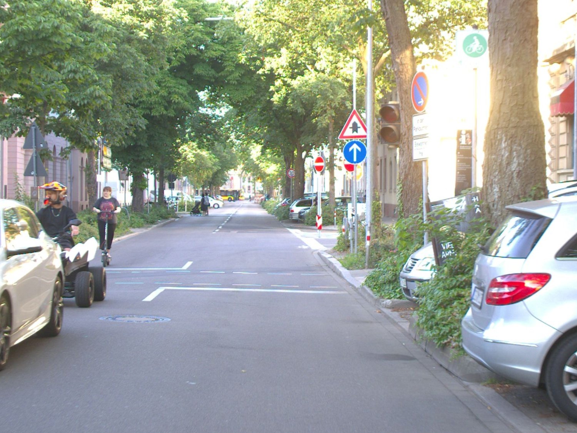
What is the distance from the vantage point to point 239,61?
6507 centimetres

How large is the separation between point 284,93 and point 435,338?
183 feet

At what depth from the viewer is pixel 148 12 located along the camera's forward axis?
5068 centimetres

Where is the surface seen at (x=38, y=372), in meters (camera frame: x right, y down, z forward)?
(-2.07, 1.28, 10.94)

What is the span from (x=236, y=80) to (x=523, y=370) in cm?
6333

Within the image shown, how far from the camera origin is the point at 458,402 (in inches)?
395

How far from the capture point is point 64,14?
3201 centimetres

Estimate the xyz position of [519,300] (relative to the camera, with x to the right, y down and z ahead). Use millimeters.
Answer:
(1544, 560, 8838)

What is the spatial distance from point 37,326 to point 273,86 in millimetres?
55909

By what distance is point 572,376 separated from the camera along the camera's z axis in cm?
873

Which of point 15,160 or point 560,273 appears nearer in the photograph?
point 560,273

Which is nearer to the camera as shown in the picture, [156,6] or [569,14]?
[569,14]

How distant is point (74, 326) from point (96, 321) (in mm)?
1204

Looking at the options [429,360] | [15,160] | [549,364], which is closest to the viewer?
[549,364]

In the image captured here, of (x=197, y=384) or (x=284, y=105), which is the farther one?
(x=284, y=105)

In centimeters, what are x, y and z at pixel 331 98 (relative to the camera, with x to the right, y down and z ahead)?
(210, -567, 6384)

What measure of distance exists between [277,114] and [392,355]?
62.2 metres

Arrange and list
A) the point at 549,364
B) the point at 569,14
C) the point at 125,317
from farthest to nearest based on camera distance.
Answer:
the point at 569,14, the point at 125,317, the point at 549,364

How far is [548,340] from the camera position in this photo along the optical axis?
8.76 m

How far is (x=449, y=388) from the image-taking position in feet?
35.4

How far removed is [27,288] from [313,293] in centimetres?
1029

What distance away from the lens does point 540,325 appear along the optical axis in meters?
8.77

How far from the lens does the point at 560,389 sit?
29.0ft
